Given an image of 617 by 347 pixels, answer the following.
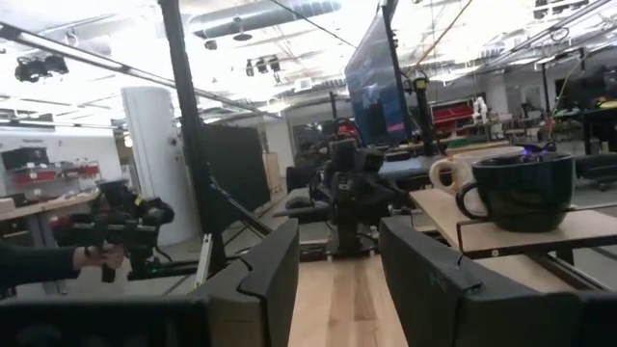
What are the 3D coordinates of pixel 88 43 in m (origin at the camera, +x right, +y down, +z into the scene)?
(-2.658, -1.575, 3.713)

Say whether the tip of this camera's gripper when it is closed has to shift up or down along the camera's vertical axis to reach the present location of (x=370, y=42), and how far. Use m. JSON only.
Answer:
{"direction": "up", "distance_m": 0.558}

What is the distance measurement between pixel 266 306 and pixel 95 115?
17.183ft

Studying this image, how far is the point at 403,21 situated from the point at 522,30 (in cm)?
170.1

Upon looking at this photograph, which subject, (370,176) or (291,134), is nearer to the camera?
(370,176)

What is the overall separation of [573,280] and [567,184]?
0.826ft

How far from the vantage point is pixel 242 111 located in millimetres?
5012

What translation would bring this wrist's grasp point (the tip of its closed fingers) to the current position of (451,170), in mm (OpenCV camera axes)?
(240, -27, 441)

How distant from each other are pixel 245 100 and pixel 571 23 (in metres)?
4.707

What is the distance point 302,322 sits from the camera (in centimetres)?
54.1

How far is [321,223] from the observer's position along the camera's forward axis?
3.876 ft

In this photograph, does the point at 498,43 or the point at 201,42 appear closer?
the point at 201,42

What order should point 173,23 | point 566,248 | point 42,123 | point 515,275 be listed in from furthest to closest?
point 42,123
point 173,23
point 515,275
point 566,248

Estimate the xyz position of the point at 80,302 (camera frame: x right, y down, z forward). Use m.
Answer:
(-0.026, 0.014, 0.035)

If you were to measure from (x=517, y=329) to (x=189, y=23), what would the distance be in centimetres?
420.6

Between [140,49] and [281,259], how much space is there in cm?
462.0

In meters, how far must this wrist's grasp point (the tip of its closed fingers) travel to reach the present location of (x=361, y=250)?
0.707

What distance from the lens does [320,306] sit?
583mm

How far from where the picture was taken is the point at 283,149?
510.4 cm

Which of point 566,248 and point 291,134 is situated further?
point 291,134

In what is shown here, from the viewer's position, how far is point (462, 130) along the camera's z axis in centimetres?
471.4

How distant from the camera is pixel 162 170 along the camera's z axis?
402.7 cm

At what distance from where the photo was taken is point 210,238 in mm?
830

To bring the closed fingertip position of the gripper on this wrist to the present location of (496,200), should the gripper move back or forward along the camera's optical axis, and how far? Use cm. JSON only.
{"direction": "forward", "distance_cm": 28.5}

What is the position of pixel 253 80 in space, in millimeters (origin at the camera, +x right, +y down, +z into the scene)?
(-887, -1483, 4898)

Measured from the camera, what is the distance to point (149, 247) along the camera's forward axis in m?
0.886

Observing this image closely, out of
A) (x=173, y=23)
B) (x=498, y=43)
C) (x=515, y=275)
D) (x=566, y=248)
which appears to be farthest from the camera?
(x=498, y=43)
